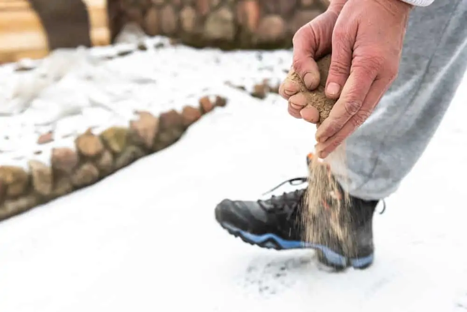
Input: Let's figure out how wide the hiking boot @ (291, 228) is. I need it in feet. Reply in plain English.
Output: It's about 0.4 ft across.
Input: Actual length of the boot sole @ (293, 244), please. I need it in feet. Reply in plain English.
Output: 0.9 ft.
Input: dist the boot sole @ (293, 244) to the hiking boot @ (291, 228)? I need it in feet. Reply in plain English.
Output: roughly 0.1 ft
